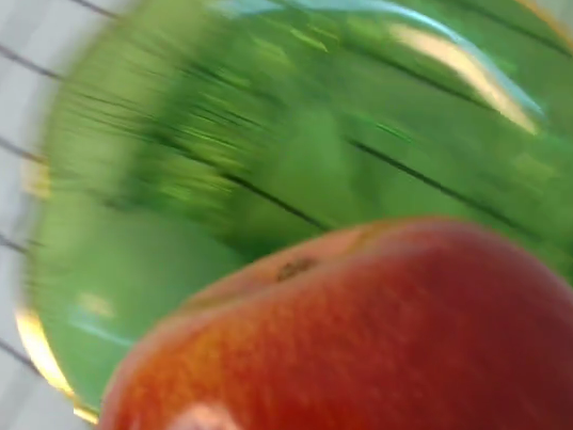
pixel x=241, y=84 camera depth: 0.401 metres
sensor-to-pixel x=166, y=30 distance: 0.416 metres
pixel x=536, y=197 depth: 0.357 metres
